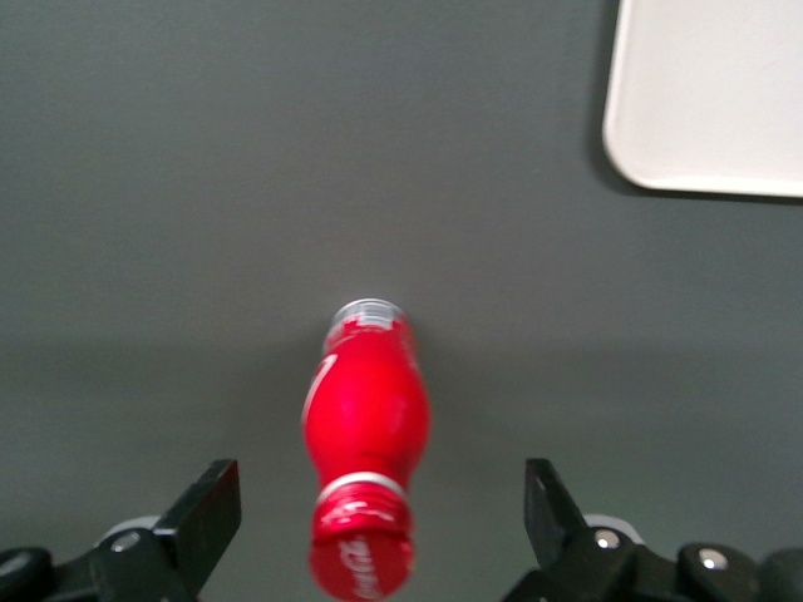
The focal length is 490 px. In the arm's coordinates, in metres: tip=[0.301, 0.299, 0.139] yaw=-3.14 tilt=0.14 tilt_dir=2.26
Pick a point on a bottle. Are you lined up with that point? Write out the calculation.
Bottle: at (365, 432)
Where the gripper would land: (375, 441)
Offset right in the image ≈ -0.003 m
Offset up in the image ≈ 0.001 m
Image right, in the arm's axes = (cos(yaw), sin(yaw)) = (cos(-3.14), sin(-3.14)) = (-1.000, -0.002)
Image up, in the arm's axes = (-sin(yaw), cos(yaw)) = (0.002, -1.000)
Move = offset right × image right + offset up × image up = -0.003 × (-1.000, -0.002) + 0.001 × (0.002, -1.000) = (0.003, -0.001) m
Target = tip + move = (0.301, 0.299) + (0.003, -0.001) = (0.304, 0.298) m
Length of the move = √(0.003² + (-0.001)²) = 0.003 m
Lined up (within 0.02 m)? 0.003 < 0.02, so yes
